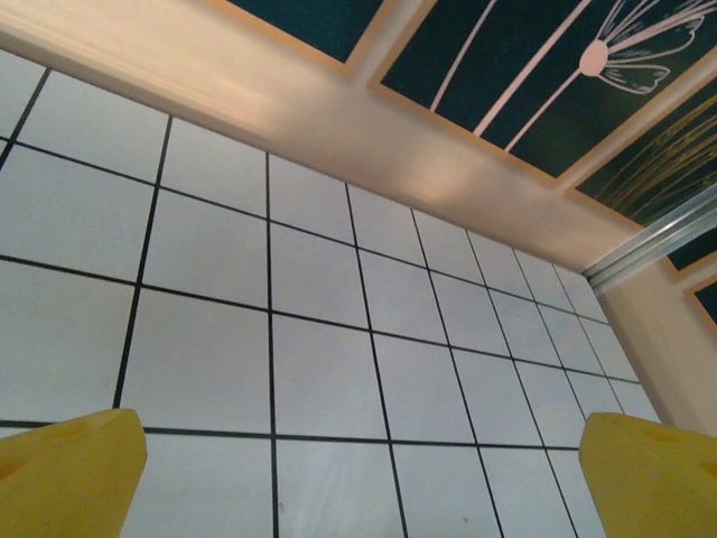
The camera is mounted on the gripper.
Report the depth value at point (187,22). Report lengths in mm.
386

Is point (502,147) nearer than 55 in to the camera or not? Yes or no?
yes

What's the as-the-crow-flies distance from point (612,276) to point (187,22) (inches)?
30.5

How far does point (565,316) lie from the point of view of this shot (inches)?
25.4

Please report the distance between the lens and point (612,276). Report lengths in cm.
80.0

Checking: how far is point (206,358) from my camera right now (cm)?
30.7

